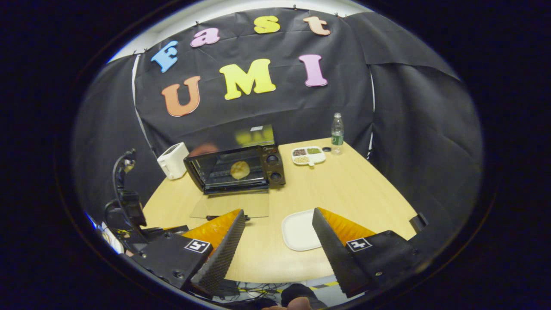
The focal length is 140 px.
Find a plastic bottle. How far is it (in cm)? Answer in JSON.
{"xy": [337, 127], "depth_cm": 57.2}
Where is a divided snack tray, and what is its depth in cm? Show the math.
Location: (307, 155)
Edge pixels: (291, 157), (324, 154)
Size in pixels = sqrt((324 - 291)**2 + (157 - 154)**2) = 33 px
Real size ~ 15.9 cm
Distance = focal length * real size / size in pixels = 140 * 15.9 / 33 = 67.5 cm
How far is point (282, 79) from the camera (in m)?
0.790
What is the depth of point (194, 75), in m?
0.657
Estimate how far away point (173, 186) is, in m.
0.562
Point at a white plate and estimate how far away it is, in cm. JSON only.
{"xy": [301, 239], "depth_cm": 29.5}
